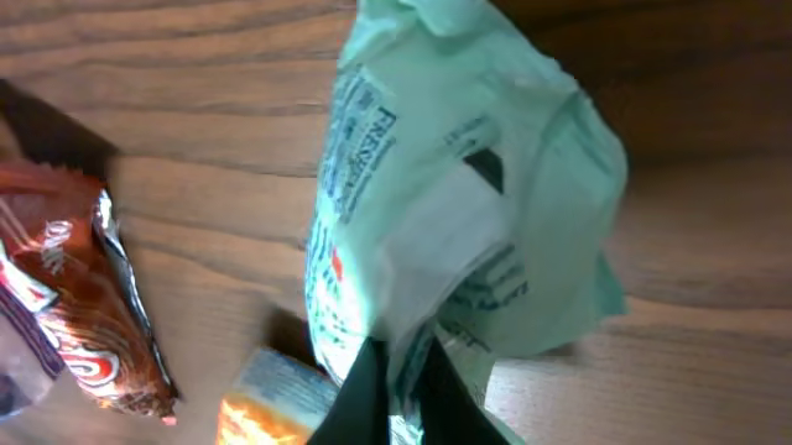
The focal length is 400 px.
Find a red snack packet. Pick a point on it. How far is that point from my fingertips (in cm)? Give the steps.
Where the fingertips would meet: pixel (391, 368), depth ≈ 9.5 cm
Red snack packet: pixel (64, 276), depth ≈ 12.7 cm
Forward = object depth − fingertip depth = 12.7 − 9.5 = 3.2 cm
Right of the fingertips ≈ -10.5 cm
Down from the fingertips ≈ -1.7 cm
Distance = √(forward² + right² + down²) = √(3.2² + (-10.5)² + (-1.7)²) = 11.1 cm
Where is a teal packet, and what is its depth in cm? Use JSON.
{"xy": [474, 166], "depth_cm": 6.4}
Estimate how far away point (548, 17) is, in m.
0.07
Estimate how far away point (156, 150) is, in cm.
11.3
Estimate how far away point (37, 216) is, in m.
0.11
